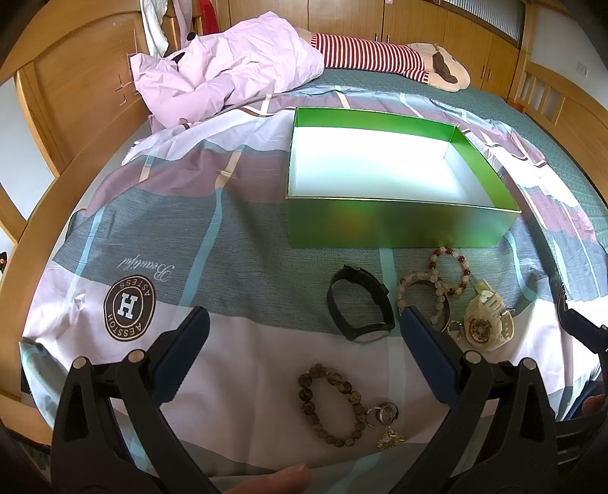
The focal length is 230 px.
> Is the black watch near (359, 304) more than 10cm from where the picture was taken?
Yep.
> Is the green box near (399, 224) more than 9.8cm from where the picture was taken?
Yep.
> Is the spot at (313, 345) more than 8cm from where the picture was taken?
Yep.
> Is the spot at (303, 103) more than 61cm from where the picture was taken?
Nope.
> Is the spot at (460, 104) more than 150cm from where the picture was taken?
Nope.
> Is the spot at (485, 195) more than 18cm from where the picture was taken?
Yep.
